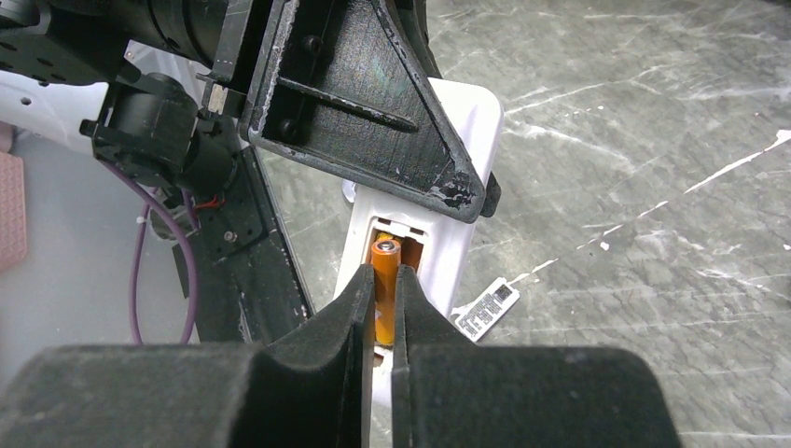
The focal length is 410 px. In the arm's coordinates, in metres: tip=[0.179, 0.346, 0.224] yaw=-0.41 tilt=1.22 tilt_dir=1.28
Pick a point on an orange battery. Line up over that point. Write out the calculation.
Orange battery: pixel (385, 249)
Where the gripper would land: (471, 322)
Error right in the image ≈ 0.004 m
Error up in the image ≈ 0.006 m
Image right, in the arm's axes = (cos(yaw), sin(yaw)) = (cos(-0.41), sin(-0.41)) = (0.917, -0.399)
Image up, in the arm's axes = (-sin(yaw), cos(yaw)) = (0.399, 0.917)
Move = error right × image right + error up × image up = 0.004 × (0.917, -0.399) + 0.006 × (0.399, 0.917) = (0.006, 0.004) m
New position = tip + move = (0.179, 0.346) + (0.006, 0.004) = (0.185, 0.350) m
Length of the move = √(0.006² + 0.004²) = 0.007 m
Lined up before moving (within 0.02 m)? 0.007 < 0.02, so yes
